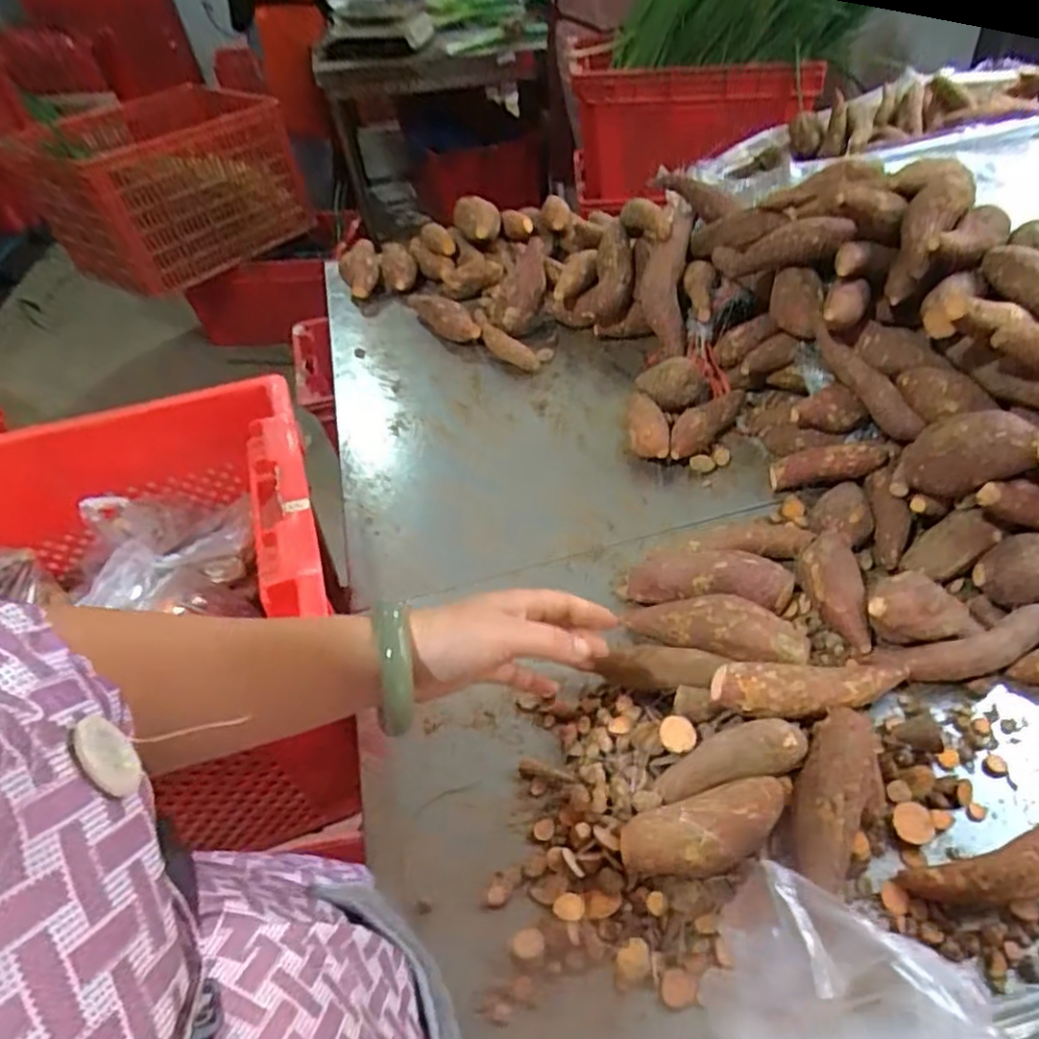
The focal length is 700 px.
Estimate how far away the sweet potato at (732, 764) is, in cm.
51.4
